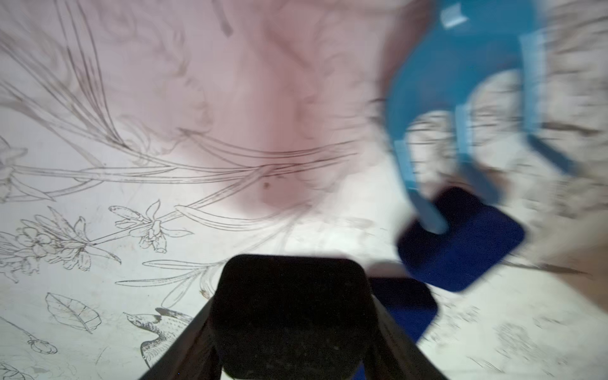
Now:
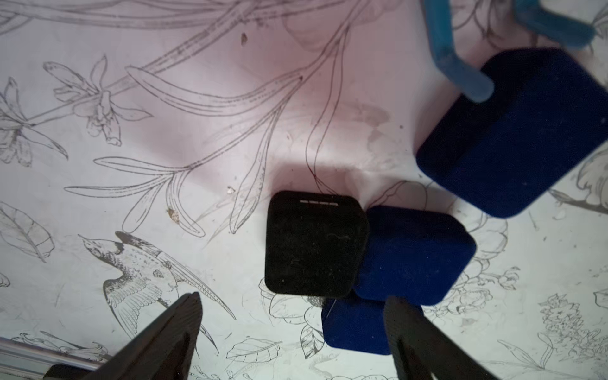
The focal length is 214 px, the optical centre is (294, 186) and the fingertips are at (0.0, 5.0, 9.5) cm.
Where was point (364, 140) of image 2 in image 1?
[356, 238]
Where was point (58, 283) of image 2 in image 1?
[101, 347]
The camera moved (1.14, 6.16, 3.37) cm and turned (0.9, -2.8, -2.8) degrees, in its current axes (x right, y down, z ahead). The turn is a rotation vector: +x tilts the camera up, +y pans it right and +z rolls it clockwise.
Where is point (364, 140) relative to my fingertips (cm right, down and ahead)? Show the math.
Same point in image 1: (356, 238)
Lens distortion: small
Corrected for the turn = (356, 238) rotated by (-0.9, 2.8, 2.8) degrees = (365, 246)
Disparity in y = 246 - 140 = 106 px
Pixels from centre = 246 - 186 = 60 px
Depth = (focal length * move down - pixels from centre * move ahead) / disparity = (214 * 6.16 - 60 * 3.37) / 106 = (1318.24 - 202.2) / 106 = 1116.04 / 106 = 10.5 cm
Right of the camera: about 3.5 cm
Down from the camera: about -2.1 cm
From the fingertips = (right, down, depth) - fingertips = (3.5, -2.1, 10.5) - (0.0, 5.0, 9.5) = (3.5, -7.1, 1.0) cm
Would closing now pinch that exact spot? no
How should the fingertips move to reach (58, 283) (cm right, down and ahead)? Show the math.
Same point in image 1: (101, 347)
Lens distortion: small, but non-square pixels can throw off triangulation
Estimated depth: about 16.9 cm
Right of the camera: about -18.7 cm
Down from the camera: about 7.3 cm
From the fingertips = (right, down, depth) - fingertips = (-18.7, 7.3, 16.9) - (0.0, 5.0, 9.5) = (-18.7, 2.3, 7.4) cm
Would closing now pinch that exact spot? no
